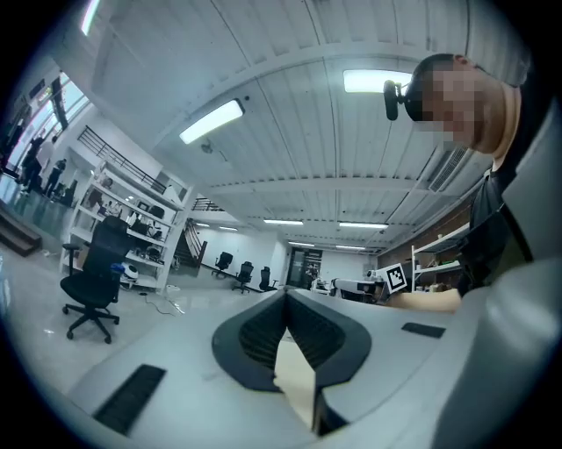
Next: the spot at pixel <162, 231> or the spot at pixel <378, 220>, which is closer to the camera?
Answer:
The spot at pixel <378, 220>
Next: the spot at pixel <357, 208> or the spot at pixel <333, 239>, which is closer to the camera?
Answer:
The spot at pixel <357, 208>
Next: the spot at pixel <235, 153> or the spot at pixel <211, 250>, which is closer to the camera?
Answer:
The spot at pixel <235, 153>
Find the distance between the spot at pixel <385, 255> and the camera. Roughly is fine.
Answer:
Approx. 4.8 meters
